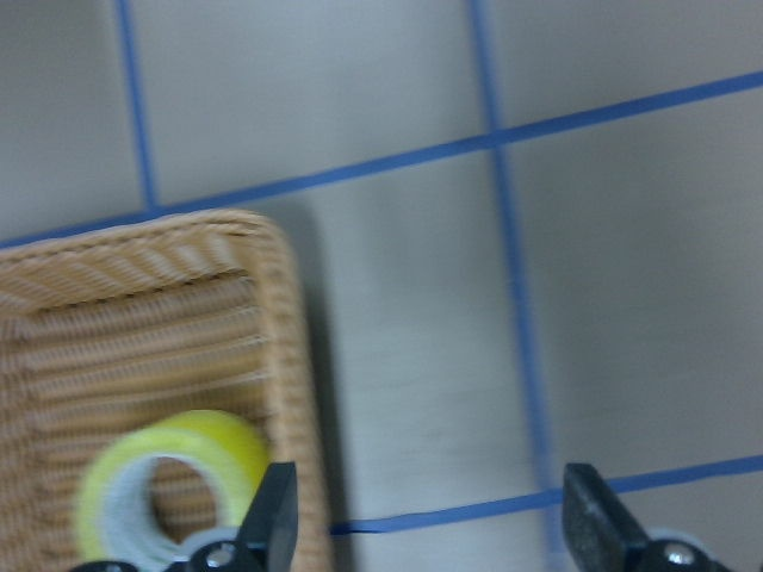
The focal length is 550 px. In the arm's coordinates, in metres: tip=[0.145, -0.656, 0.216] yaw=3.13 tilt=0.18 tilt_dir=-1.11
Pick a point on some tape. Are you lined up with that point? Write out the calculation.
Tape: pixel (115, 523)
Going straight down, the gripper lands at: (432, 386)
Error right in the picture ≈ -0.205 m
Error up in the picture ≈ -0.082 m
Picture right, in the arm's axes = (cos(yaw), sin(yaw)) = (cos(3.13), sin(3.13)) = (-1.000, 0.012)
Picture up, in the arm's axes = (-sin(yaw), cos(yaw)) = (-0.012, -1.000)
Move = error right * picture right + error up * picture up = -0.205 * (-1.000, 0.012) + (-0.082) * (-0.012, -1.000) = (0.206, 0.080) m
Goal = tip + move = (0.145, -0.656) + (0.206, 0.080) = (0.351, -0.576) m
Distance to move = sqrt(0.206^2 + 0.080^2) = 0.221 m
Lined up (within 0.02 m)? 0.221 >= 0.02, so no
